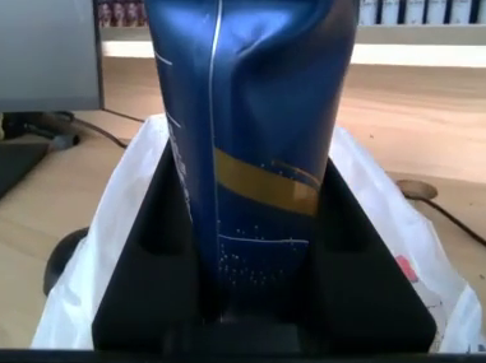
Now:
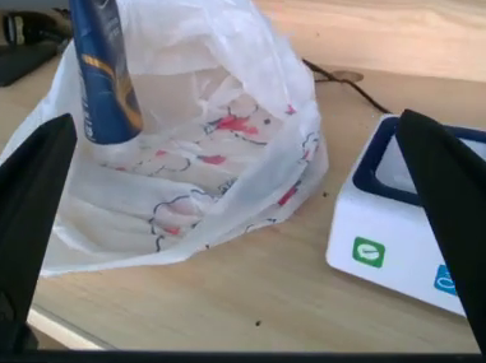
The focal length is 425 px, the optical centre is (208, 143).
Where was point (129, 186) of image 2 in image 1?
out of view
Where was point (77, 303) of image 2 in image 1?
out of view
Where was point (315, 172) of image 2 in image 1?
out of view
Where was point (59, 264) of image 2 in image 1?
out of view
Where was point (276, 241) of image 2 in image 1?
out of view
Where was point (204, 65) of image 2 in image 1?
hidden
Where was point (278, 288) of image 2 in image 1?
out of view
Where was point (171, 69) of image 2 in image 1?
hidden
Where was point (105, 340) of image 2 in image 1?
out of view
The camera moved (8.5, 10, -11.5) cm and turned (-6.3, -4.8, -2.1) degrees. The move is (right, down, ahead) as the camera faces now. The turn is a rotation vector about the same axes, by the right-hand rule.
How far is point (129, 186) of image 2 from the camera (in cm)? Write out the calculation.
Match in image 1: out of view, so can't triangulate
Depth by eye ~ 37.0 cm
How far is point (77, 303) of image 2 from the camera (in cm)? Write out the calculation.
Match in image 1: out of view, so can't triangulate
Depth by eye ~ 27.8 cm
